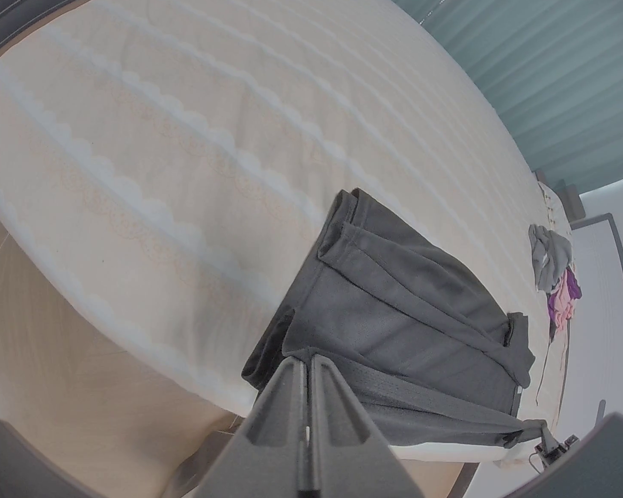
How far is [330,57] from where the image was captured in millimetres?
259

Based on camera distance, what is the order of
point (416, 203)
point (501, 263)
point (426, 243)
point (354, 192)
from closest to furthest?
point (354, 192) → point (426, 243) → point (416, 203) → point (501, 263)

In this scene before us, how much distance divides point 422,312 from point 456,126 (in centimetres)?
45.4

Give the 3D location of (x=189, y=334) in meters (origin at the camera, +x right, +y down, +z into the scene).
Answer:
(-0.079, 0.055, 0.127)

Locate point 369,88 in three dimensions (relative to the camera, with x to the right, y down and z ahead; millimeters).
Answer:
(86, -237, 278)

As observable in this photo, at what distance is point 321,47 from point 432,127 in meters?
0.23

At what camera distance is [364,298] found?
178 millimetres

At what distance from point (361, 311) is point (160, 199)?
173mm

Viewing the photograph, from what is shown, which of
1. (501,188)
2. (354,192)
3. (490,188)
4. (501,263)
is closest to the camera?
(354,192)

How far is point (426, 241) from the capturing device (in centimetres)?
23.1

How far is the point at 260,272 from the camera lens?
0.16 metres

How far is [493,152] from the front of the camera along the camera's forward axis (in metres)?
0.52

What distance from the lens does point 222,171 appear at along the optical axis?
158 mm

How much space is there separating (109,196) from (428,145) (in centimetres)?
40.4

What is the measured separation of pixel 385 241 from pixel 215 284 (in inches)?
5.44

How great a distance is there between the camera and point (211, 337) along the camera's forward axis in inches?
5.23

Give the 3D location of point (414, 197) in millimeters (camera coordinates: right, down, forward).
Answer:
(130, -65, 261)

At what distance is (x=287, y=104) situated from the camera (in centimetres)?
20.2

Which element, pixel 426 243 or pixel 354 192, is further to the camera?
pixel 426 243

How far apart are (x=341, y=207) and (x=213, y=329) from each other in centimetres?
13.9

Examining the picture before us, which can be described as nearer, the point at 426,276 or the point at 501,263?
the point at 426,276

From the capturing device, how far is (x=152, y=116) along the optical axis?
0.454 feet

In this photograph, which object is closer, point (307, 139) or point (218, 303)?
point (218, 303)
